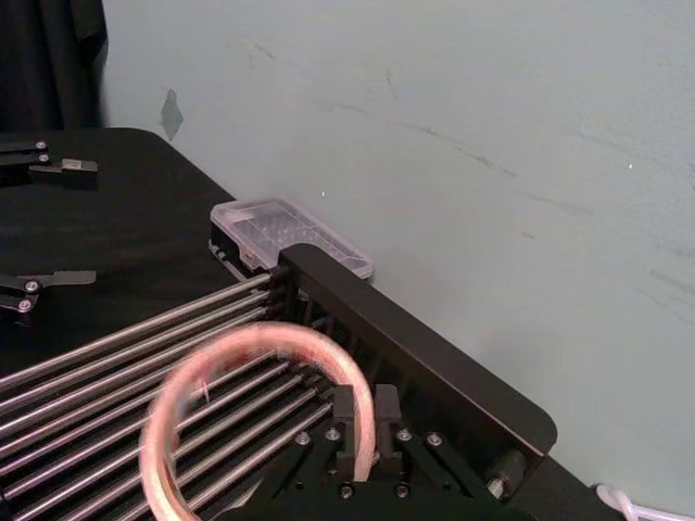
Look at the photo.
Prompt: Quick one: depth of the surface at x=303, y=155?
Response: About 45.4cm.

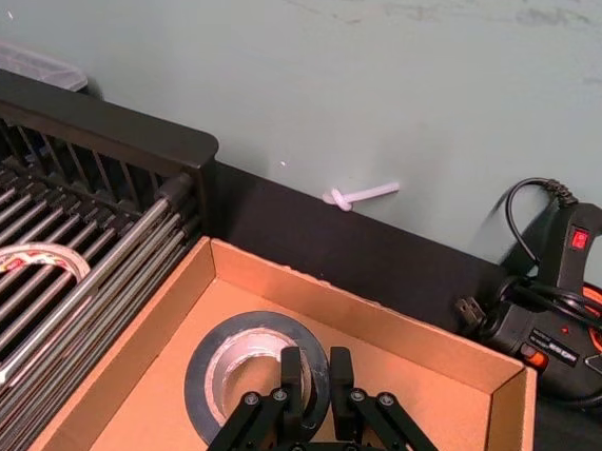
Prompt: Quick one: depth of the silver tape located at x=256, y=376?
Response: About 24.2cm.

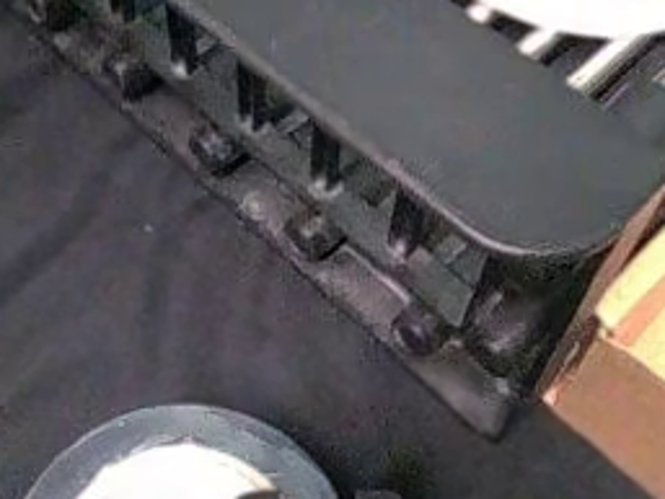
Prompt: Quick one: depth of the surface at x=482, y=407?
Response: About 21.1cm.

